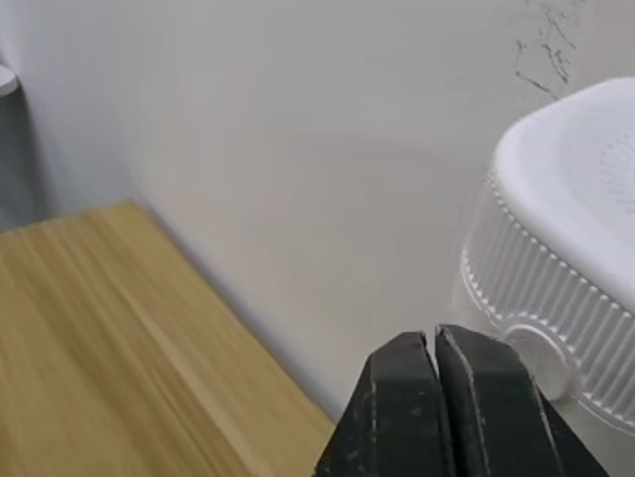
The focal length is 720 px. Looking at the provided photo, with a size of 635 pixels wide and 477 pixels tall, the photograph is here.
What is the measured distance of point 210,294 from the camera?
1.710 feet

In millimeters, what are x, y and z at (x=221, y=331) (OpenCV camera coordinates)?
(-64, 63, 487)

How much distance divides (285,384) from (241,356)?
0.039 metres

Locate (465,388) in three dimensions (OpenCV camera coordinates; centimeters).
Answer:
(1.5, 1.6, 7.3)

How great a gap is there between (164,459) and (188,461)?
13 millimetres

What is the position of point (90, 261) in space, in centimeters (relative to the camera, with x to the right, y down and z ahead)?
(-16.9, 1.8, 55.3)

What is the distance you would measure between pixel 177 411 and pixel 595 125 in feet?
1.148

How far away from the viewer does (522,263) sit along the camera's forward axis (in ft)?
0.343

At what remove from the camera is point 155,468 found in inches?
15.19

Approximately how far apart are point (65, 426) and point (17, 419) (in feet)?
0.095

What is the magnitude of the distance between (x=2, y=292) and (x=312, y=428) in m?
0.252

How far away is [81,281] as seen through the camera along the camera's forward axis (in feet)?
1.742

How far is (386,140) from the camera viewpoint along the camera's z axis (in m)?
0.326

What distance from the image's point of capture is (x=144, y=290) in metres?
0.524

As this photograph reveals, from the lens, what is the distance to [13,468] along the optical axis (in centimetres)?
38.4

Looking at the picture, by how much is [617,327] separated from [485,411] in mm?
35

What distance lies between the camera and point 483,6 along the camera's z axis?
0.245 m

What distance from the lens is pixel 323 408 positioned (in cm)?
48.4
